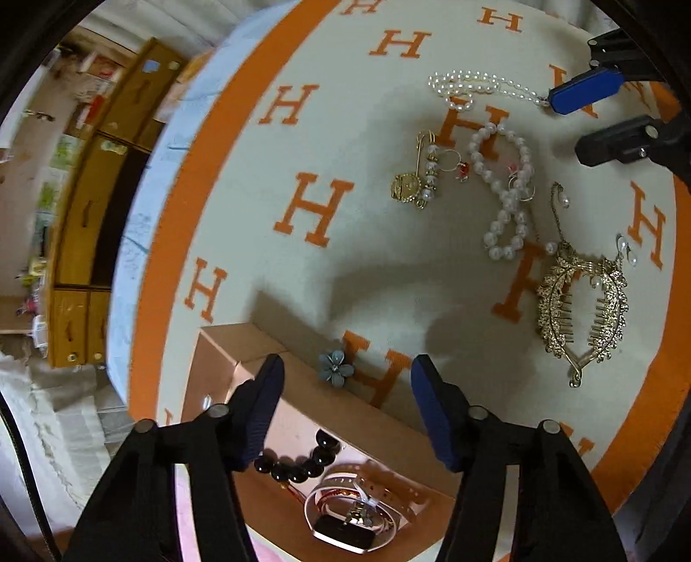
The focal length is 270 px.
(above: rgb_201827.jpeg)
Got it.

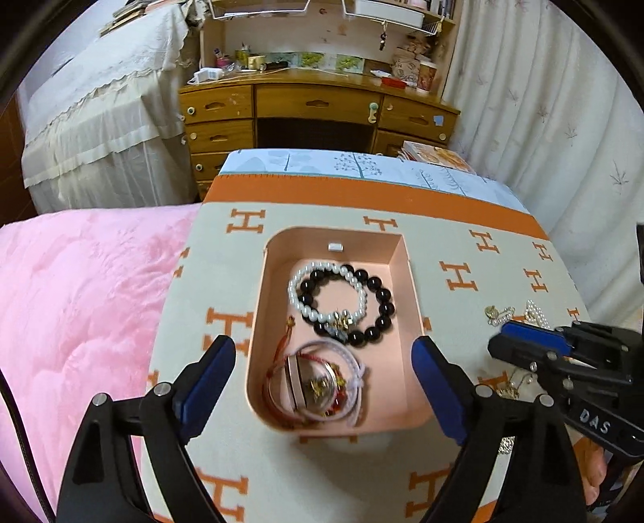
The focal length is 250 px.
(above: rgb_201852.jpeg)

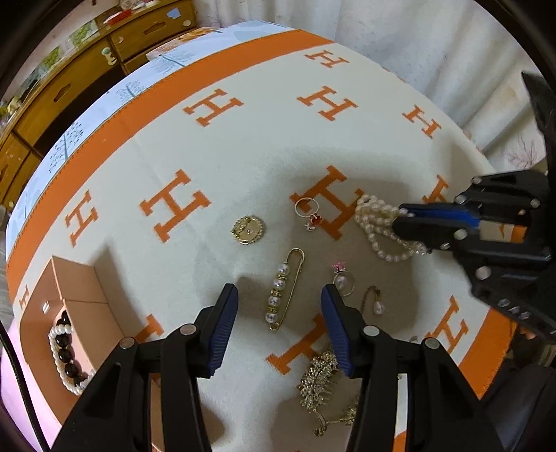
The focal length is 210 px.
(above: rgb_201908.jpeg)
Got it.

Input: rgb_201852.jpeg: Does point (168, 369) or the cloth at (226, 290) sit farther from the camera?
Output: cloth at (226, 290)
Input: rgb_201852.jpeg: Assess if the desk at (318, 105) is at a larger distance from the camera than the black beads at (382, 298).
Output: yes
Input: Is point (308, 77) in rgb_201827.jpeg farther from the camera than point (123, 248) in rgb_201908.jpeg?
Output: yes
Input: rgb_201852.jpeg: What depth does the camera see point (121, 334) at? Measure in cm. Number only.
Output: 31.0
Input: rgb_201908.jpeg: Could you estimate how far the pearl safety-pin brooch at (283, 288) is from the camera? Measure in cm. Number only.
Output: 13.2
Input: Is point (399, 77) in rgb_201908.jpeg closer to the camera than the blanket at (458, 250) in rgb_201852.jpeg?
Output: yes
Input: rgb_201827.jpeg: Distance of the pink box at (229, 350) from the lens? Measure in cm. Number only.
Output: 13.5
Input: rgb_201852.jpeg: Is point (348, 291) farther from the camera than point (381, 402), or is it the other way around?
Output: point (348, 291)
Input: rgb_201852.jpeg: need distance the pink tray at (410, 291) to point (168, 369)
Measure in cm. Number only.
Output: 22.8
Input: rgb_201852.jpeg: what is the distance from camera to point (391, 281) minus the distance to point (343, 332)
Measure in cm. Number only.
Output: 5.6
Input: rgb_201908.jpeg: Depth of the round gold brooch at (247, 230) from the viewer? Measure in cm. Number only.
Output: 13.8
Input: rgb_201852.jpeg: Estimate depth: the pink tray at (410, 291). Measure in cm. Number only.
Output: 20.6
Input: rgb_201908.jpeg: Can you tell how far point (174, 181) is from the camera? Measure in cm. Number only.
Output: 15.2
